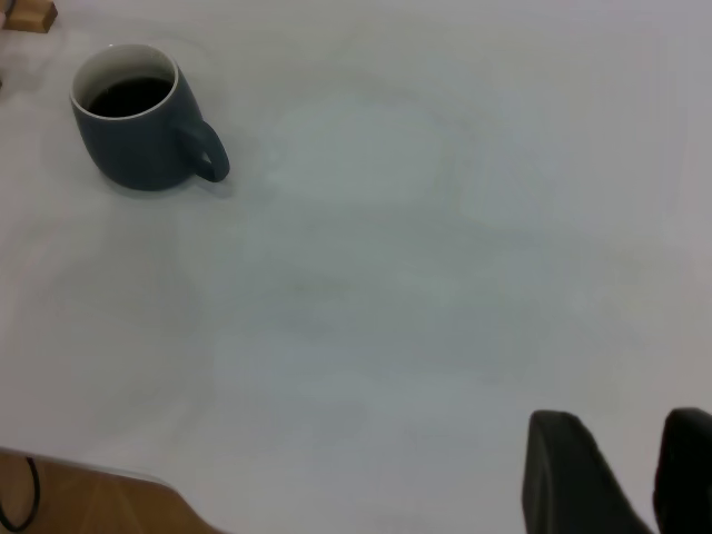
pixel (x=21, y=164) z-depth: 23.1 inches.
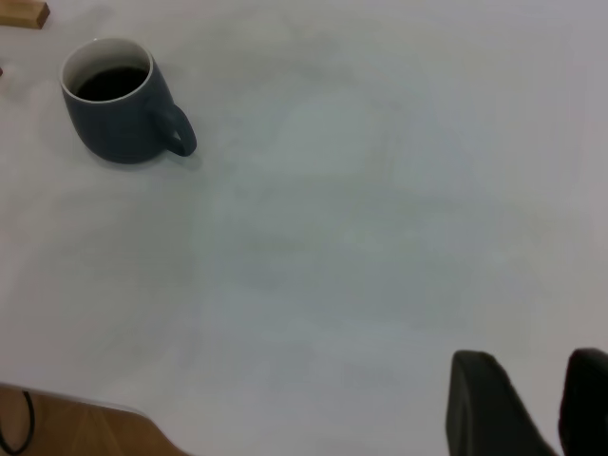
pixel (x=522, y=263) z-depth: 20.8 inches.
